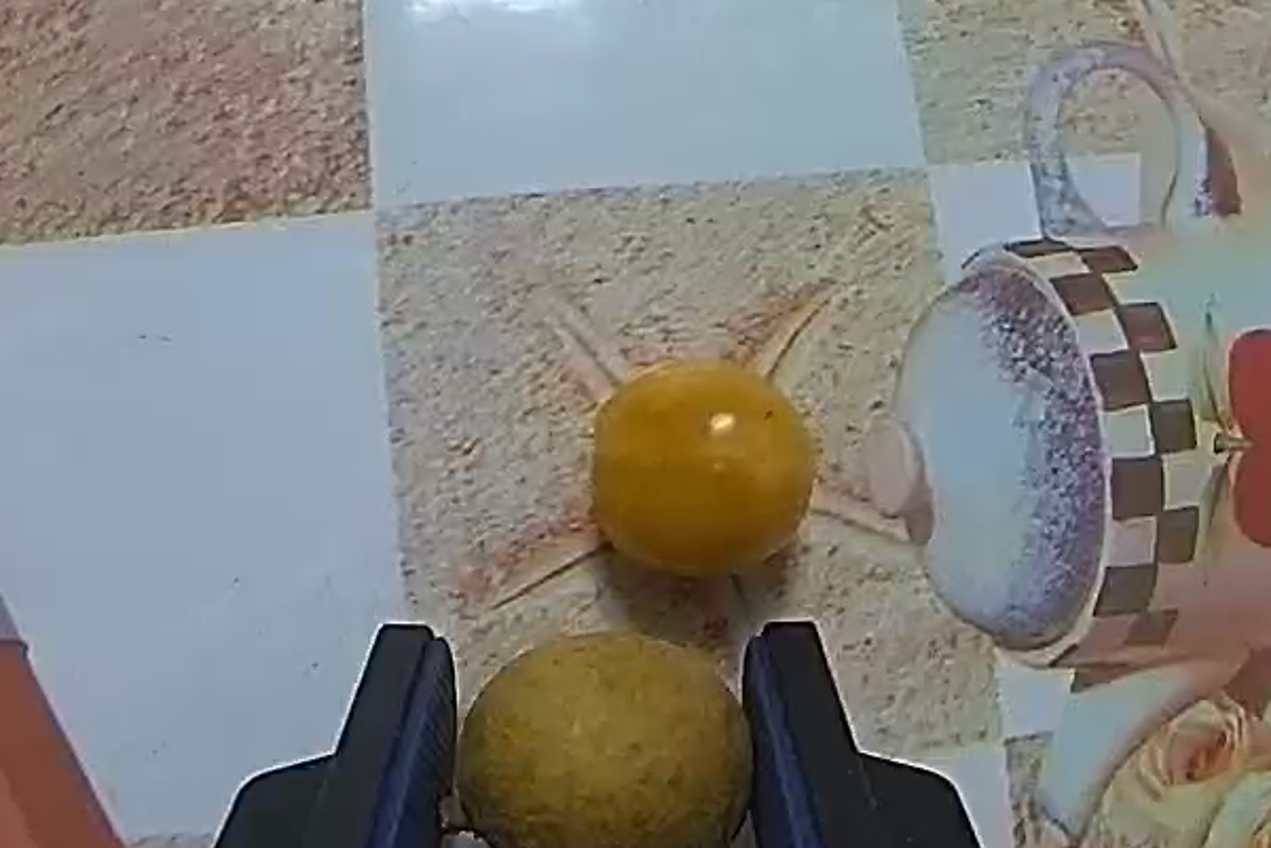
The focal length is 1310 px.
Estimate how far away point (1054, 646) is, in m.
0.137
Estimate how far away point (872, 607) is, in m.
0.137
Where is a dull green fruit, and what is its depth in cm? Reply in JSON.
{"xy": [603, 756], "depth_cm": 10.3}
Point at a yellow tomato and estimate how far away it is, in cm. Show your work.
Pixel: (696, 489)
Endpoints: (593, 469), (815, 469)
Apparent size = 815 - 593 = 222 px
Physical size ≈ 2.1 cm
Distance from the camera = focal length × physical size / apparent size = 1310 × 2.1 / 222 = 12.4 cm
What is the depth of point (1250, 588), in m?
0.140
